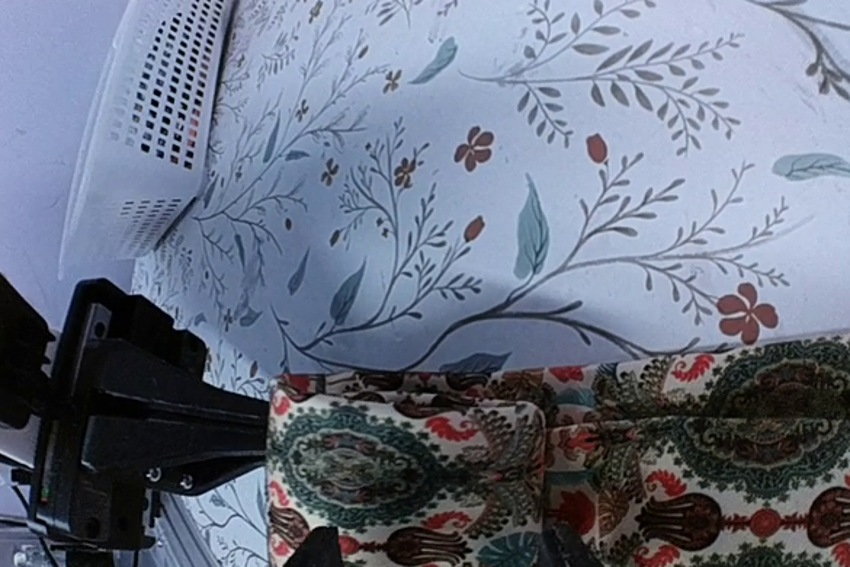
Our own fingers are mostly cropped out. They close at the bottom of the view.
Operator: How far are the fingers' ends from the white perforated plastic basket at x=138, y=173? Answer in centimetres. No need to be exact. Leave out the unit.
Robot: 35
